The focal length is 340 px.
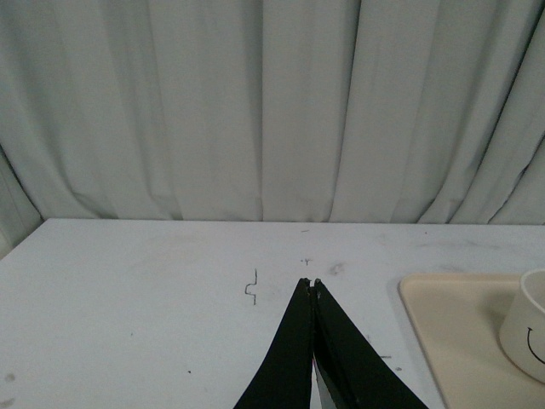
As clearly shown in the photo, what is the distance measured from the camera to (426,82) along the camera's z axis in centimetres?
45.9

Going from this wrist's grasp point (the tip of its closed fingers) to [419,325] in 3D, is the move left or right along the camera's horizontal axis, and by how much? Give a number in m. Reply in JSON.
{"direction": "right", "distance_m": 0.170}

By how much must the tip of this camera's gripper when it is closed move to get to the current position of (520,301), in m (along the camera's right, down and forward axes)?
(0.246, 0.073, 0.244)

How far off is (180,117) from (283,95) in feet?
0.480

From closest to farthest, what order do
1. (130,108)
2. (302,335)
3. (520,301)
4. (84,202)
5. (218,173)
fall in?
(302,335), (520,301), (130,108), (218,173), (84,202)

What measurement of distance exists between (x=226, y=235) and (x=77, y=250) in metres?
0.235

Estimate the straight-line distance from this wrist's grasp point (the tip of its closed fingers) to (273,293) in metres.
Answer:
0.369

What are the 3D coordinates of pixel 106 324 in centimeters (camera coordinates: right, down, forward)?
(-20.3, 14.0, 41.3)

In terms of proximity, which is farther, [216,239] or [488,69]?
[216,239]

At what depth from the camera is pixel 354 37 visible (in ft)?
1.398

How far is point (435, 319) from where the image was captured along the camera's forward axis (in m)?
0.420

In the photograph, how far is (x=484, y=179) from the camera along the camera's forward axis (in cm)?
53.8

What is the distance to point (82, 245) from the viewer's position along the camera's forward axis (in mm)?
546

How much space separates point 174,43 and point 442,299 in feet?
1.569

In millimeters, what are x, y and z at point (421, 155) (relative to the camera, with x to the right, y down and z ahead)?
(231, -83, 523)

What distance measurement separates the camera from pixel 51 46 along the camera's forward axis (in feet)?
1.430

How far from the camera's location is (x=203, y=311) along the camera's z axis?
0.432 meters

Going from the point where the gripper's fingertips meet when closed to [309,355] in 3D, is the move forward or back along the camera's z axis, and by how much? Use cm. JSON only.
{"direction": "back", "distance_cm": 3.2}

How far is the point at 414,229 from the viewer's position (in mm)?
592

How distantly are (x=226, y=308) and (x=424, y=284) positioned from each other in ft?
0.900

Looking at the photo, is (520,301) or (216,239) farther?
(216,239)

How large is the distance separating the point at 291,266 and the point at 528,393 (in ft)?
0.985

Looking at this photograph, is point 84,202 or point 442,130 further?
point 84,202

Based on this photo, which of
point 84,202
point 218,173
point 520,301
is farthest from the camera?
point 84,202

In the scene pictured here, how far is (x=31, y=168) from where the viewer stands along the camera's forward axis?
0.534m

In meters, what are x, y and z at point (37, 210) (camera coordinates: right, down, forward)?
(-0.415, 0.001, 0.597)

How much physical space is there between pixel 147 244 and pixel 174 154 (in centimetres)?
15.4
